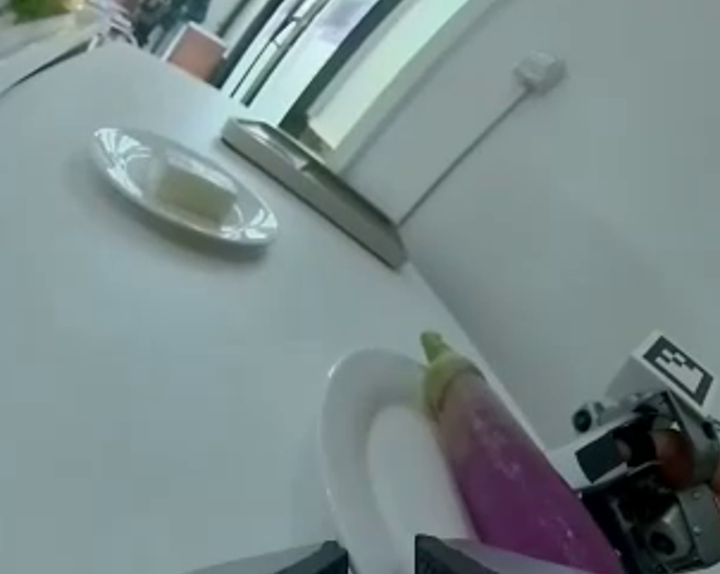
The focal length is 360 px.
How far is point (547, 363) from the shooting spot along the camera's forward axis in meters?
0.597

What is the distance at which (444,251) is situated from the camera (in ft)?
2.617

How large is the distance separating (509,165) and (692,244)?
0.400 metres

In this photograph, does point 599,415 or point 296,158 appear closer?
point 599,415

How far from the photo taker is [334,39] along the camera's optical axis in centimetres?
200.3

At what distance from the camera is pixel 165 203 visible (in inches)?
9.07

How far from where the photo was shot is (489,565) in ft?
0.236

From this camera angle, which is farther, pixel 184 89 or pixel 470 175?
pixel 470 175

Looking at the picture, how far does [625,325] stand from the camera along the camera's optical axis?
0.536m

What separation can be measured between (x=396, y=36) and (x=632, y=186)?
151.1cm

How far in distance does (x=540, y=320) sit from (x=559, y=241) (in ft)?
0.525

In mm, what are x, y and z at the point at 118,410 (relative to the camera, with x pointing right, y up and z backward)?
(-89, -42, -112)

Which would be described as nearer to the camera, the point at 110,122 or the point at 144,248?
the point at 144,248

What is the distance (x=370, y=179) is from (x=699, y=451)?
3.099 ft

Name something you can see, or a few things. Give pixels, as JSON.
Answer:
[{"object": "eggplant", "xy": [516, 484]}, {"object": "plate", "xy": [373, 470]}]

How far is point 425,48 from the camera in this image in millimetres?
992

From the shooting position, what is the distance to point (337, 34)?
2012mm

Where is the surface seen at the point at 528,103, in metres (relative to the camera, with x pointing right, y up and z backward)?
(0.376, 0.435, -0.770)
